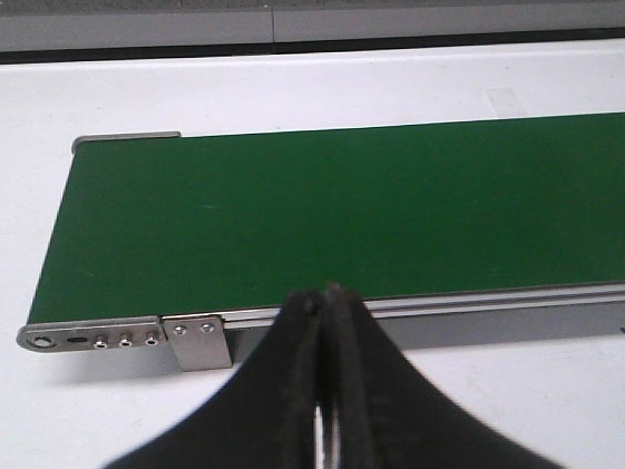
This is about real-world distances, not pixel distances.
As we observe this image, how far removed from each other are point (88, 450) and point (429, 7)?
1.673 ft

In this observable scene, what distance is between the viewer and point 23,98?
0.544 m

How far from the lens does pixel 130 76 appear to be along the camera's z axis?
570 millimetres

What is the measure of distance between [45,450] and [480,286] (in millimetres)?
285

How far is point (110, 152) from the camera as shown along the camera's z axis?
409 mm

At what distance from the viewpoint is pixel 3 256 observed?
1.390 ft

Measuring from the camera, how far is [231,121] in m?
0.530

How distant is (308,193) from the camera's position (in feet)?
1.270

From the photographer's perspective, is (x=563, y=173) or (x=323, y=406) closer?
(x=323, y=406)

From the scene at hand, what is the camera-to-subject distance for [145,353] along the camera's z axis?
1.273 feet

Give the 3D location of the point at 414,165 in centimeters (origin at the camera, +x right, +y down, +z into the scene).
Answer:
(7.6, -5.1, 40.4)

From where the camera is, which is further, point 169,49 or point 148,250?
point 169,49

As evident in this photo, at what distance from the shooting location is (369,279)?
1.127ft

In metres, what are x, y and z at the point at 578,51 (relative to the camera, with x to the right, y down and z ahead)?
(0.294, -0.201, 0.595)

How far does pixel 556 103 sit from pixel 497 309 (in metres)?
0.293

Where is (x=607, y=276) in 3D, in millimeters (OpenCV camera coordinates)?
(184, 26, 343)

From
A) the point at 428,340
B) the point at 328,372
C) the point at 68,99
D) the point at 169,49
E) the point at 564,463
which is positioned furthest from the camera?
the point at 169,49

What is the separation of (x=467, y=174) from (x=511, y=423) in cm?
17.0

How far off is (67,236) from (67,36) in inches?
12.19

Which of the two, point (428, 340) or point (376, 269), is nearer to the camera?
point (376, 269)

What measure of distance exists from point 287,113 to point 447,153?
18.8 centimetres

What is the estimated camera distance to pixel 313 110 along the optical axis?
1.771 feet

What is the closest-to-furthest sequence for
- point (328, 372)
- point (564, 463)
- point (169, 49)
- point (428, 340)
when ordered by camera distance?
point (328, 372) < point (564, 463) < point (428, 340) < point (169, 49)
